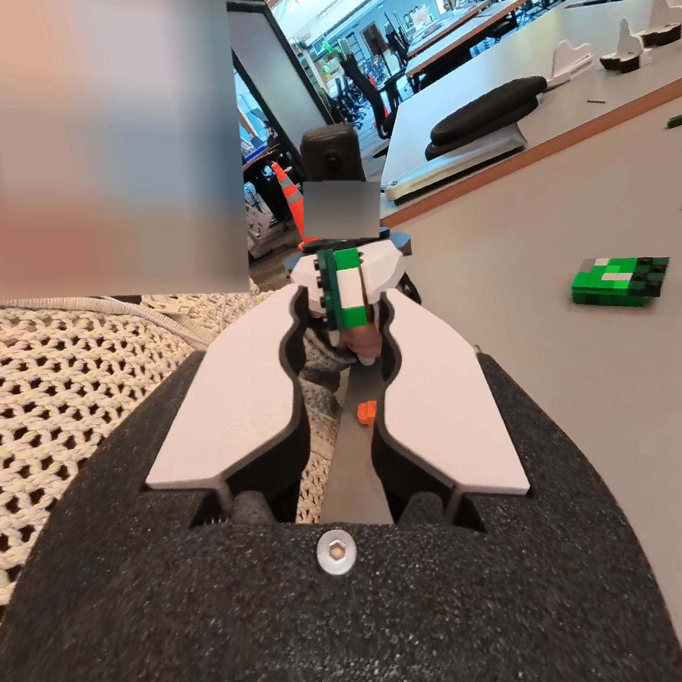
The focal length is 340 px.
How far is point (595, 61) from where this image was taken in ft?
1.767

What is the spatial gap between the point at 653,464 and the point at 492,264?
0.220 m

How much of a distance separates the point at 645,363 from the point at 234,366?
23.7 centimetres

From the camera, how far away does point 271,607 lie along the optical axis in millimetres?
47

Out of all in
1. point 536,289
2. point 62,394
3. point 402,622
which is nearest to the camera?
point 402,622

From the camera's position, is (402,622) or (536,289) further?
(536,289)

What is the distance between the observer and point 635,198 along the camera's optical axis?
11.76 inches

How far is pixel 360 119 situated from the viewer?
4.377 meters

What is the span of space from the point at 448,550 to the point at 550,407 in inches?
7.83

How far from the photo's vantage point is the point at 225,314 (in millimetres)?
255

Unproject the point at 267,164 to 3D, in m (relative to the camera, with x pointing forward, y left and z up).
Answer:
(3.659, 0.826, 1.991)

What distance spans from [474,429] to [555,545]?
23mm

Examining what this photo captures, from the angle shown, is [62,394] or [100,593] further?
[62,394]

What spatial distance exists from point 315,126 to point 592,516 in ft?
2.641

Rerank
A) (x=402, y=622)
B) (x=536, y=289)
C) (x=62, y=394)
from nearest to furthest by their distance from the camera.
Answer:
(x=402, y=622)
(x=62, y=394)
(x=536, y=289)

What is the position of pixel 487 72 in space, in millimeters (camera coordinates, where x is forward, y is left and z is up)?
(912, -416, 767)

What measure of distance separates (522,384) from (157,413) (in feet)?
0.751

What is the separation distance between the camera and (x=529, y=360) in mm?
245

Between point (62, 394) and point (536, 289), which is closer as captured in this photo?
point (62, 394)

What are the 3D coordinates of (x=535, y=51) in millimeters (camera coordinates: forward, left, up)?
(808, -491, 736)

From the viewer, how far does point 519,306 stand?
11.16 inches

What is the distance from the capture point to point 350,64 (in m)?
2.695

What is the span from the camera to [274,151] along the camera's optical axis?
3489mm
